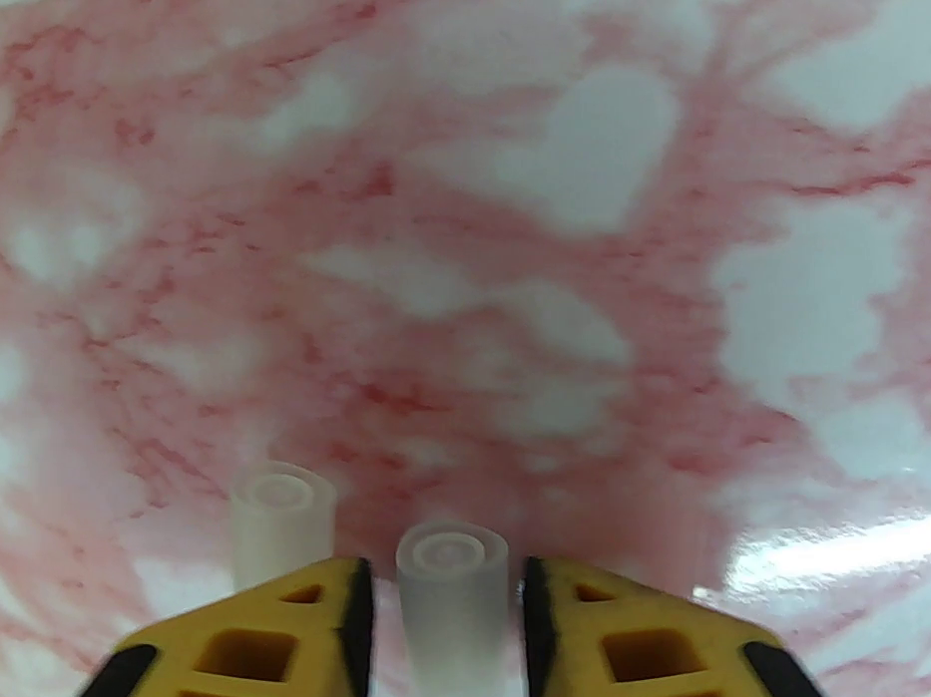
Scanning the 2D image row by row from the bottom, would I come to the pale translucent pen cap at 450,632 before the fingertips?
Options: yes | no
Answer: yes
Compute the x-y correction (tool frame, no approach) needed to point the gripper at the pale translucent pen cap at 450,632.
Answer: Right 0.6 centimetres, down 0.7 centimetres
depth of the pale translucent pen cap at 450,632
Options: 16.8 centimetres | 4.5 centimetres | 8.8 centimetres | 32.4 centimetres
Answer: 8.8 centimetres
